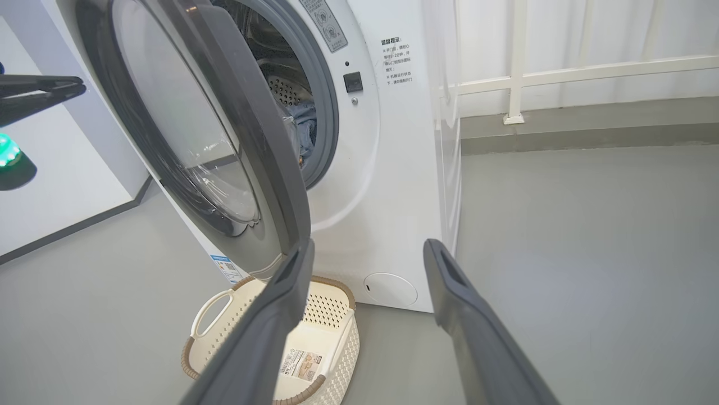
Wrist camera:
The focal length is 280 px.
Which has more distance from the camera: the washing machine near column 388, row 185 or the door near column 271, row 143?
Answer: washing machine
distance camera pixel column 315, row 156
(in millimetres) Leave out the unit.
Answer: 407
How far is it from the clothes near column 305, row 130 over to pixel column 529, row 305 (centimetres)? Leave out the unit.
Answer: 52.0
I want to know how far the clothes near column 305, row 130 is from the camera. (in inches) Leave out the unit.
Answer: 19.5
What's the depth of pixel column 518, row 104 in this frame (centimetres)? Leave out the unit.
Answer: 95.4
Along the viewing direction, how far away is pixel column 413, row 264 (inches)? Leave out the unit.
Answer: 17.9
